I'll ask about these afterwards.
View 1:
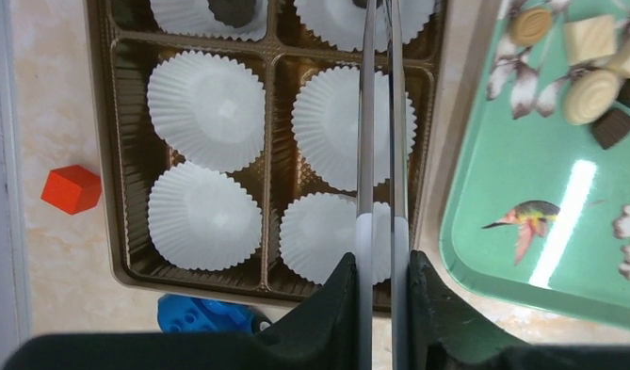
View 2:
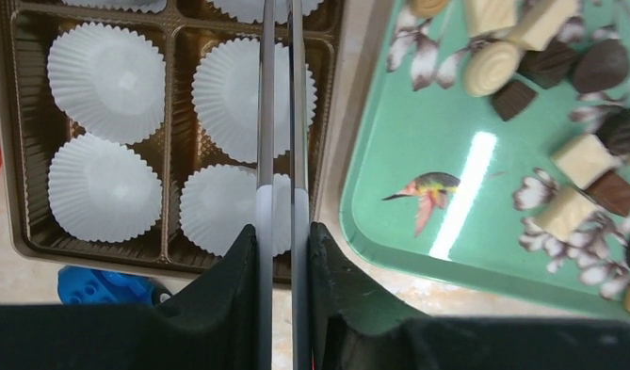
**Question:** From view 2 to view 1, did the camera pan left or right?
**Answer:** left

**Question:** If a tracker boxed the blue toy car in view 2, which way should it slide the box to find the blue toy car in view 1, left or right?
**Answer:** right

